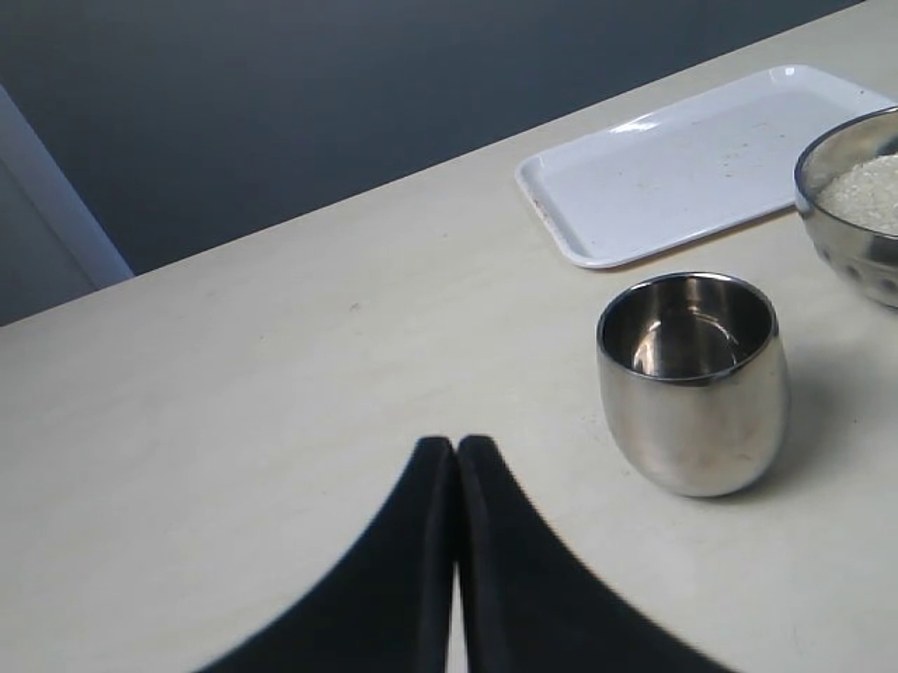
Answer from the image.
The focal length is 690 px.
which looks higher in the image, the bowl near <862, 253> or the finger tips The bowl near <862, 253> is higher in the image.
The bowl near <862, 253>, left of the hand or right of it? Right, that's it.
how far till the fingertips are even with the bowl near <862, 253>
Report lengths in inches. About 8.1 in.
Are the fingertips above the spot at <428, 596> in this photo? Yes.
